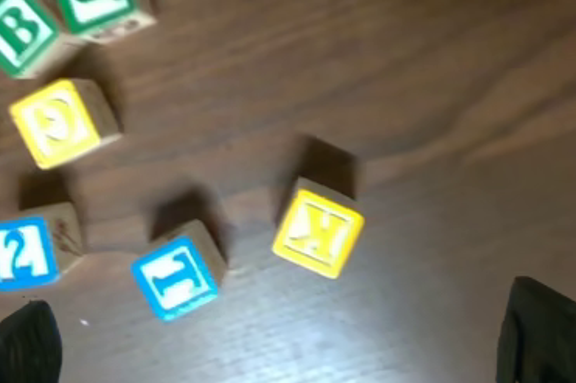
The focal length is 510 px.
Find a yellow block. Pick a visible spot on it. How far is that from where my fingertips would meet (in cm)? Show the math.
Where the fingertips would meet: pixel (267, 337), depth ≈ 9.5 cm
Yellow block: pixel (62, 121), depth ≈ 21.2 cm
Ahead = object depth − fingertip depth = 21.2 − 9.5 = 11.7 cm
Right of the fingertips ≈ -8.7 cm
Down from the fingertips ≈ -4.8 cm
Straight-line distance = √(ahead² + right² + down²) = √(11.7² + (-8.7)² + (-4.8)²) = 15.3 cm
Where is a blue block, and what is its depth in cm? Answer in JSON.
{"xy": [177, 270], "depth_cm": 21.7}
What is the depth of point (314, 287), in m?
0.246
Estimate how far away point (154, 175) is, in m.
0.244
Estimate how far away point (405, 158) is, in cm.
23.7
